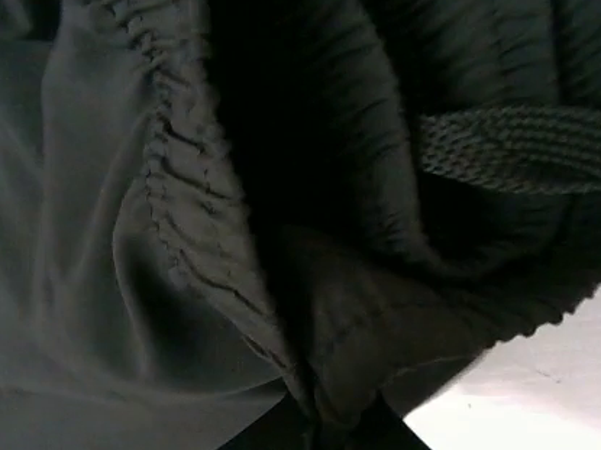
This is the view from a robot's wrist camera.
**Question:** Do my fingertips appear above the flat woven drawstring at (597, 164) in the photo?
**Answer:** no

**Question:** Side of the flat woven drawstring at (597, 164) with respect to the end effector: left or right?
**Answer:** right

